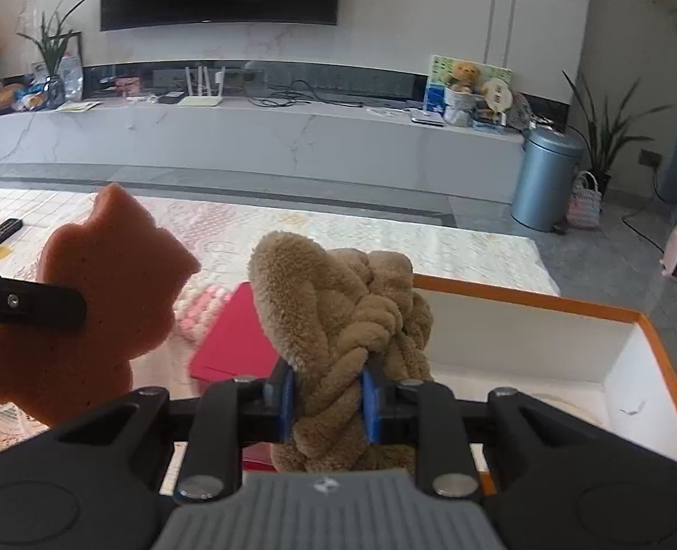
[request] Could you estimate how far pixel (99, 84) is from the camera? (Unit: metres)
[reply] 1.973 metres.
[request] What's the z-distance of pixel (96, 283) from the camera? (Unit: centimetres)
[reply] Depth: 16.1 centimetres.
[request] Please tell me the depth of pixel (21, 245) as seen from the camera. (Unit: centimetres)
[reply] About 59.9 centimetres from the camera.
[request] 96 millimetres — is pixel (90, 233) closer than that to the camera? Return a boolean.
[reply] false
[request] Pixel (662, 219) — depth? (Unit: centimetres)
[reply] Pixel (662, 219) sits about 200.3 centimetres away.
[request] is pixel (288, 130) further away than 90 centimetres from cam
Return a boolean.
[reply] true
